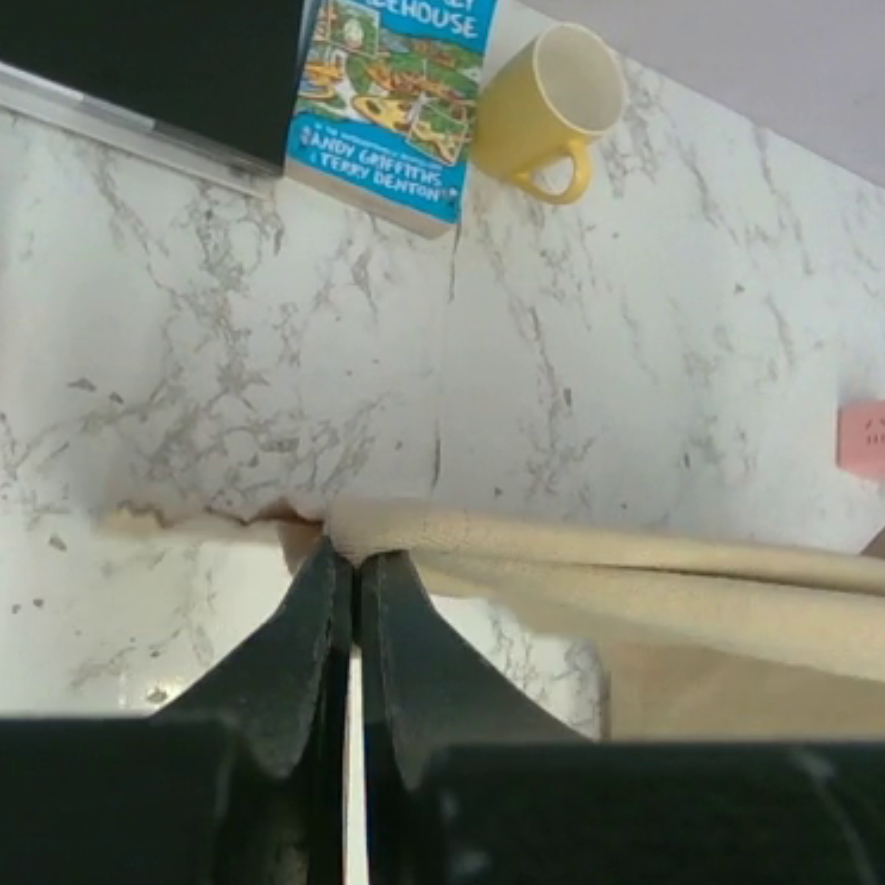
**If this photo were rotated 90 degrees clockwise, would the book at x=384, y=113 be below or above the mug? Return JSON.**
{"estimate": "above"}

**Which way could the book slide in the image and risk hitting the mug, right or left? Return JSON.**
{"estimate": "right"}

